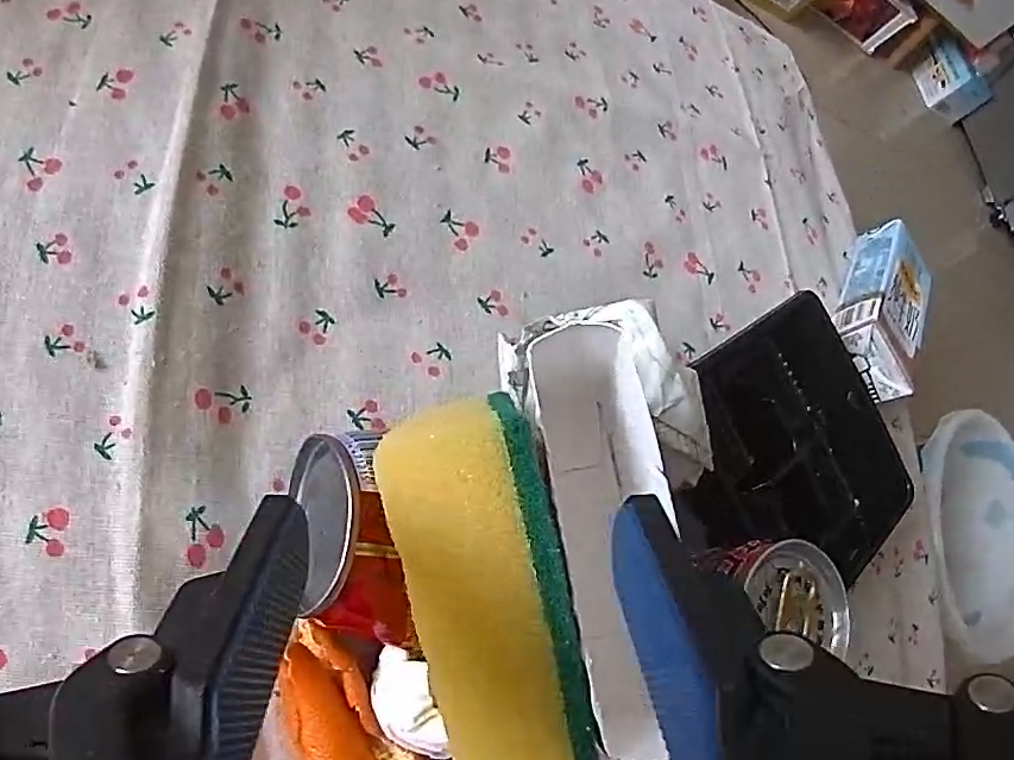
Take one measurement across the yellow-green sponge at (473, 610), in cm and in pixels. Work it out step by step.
Actual span ~ 2.9 cm
Opposite edges: (415, 626), (567, 586)
Span in pixels = sqrt((567 - 415)**2 + (626 - 586)**2) = 157 px
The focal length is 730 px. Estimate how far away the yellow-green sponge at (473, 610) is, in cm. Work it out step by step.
Distance = focal length * actual span / span in pixels = 730 * 2.9 / 157 = 13.5 cm
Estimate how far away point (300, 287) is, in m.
0.230
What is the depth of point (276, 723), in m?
0.176
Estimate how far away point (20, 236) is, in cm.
18.9
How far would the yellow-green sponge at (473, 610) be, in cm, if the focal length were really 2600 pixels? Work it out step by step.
Distance = focal length * actual span / span in pixels = 2600 * 2.9 / 157 = 48.0 cm
